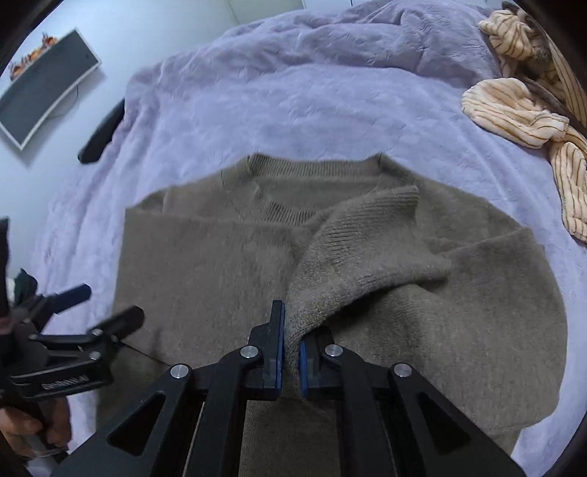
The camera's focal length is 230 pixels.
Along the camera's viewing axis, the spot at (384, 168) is 17.3 cm out.
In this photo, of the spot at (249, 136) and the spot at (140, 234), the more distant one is the spot at (249, 136).
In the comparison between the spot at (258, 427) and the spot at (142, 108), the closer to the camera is the spot at (258, 427).
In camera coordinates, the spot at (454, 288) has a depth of 12.1 cm.
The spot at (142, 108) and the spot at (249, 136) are 33.7 cm apart.
